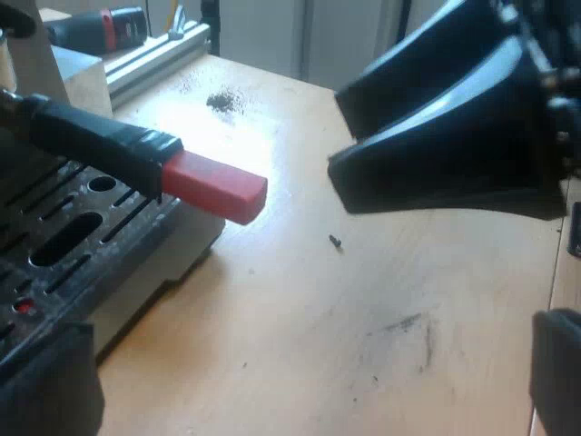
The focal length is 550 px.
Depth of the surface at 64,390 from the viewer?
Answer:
10.4 centimeters.
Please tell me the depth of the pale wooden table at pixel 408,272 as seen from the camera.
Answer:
43.5 centimeters.
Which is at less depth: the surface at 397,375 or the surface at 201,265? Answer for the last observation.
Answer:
The surface at 397,375.
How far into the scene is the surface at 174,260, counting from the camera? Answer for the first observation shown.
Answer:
38.3 centimeters.
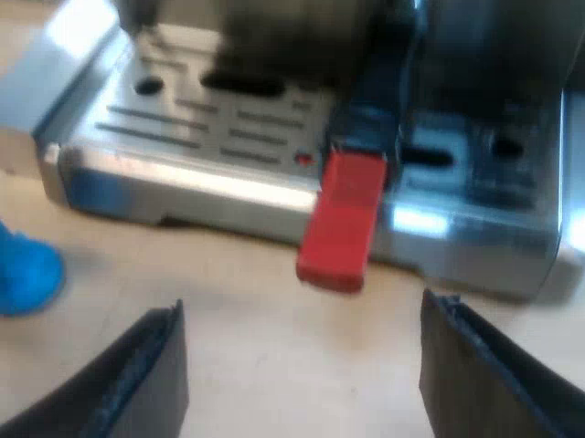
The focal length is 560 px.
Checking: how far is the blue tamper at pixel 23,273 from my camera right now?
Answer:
32.0 centimeters.
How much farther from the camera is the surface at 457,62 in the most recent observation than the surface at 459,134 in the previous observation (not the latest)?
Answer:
16.8 centimeters.
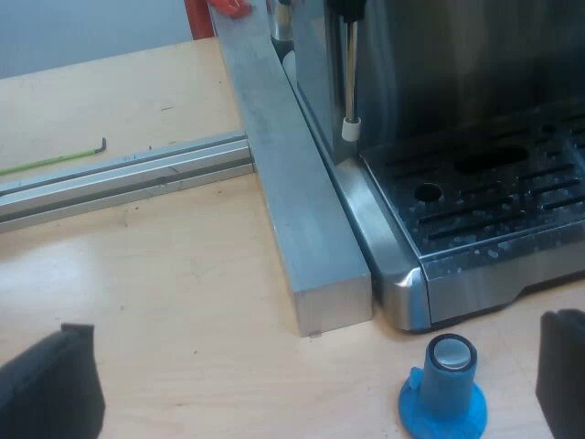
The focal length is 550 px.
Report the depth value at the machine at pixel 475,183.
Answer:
38.4 centimeters.
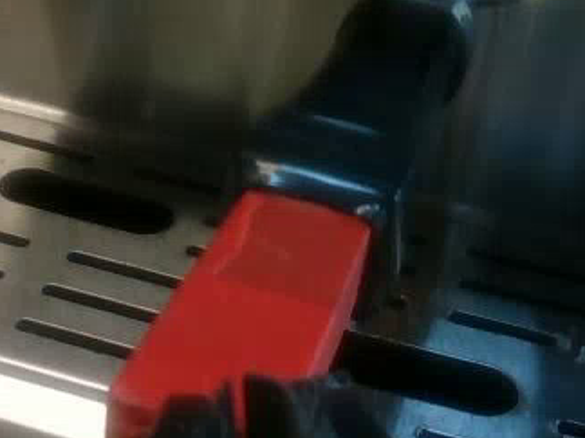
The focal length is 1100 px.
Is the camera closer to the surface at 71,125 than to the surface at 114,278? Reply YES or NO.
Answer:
NO.
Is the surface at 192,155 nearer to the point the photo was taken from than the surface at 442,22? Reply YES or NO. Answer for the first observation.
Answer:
NO.
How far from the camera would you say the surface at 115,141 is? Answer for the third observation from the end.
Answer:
33.6 centimeters.
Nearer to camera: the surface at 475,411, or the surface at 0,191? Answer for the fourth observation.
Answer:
The surface at 475,411.
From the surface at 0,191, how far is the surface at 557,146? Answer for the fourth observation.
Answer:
17.7 centimeters.
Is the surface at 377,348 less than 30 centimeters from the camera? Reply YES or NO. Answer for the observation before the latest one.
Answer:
NO.
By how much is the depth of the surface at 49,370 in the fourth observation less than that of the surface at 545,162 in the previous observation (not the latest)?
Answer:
10.4 centimeters.
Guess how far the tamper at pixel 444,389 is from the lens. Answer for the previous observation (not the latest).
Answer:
28.8 centimeters.
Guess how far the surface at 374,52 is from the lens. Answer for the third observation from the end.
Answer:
22.8 centimeters.
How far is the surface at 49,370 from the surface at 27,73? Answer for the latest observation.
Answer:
13.1 centimeters.
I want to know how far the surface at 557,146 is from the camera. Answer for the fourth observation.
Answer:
34.7 centimeters.
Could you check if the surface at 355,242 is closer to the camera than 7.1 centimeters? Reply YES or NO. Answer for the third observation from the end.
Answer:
NO.
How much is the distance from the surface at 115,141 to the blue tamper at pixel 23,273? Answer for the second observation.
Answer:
9.3 centimeters.
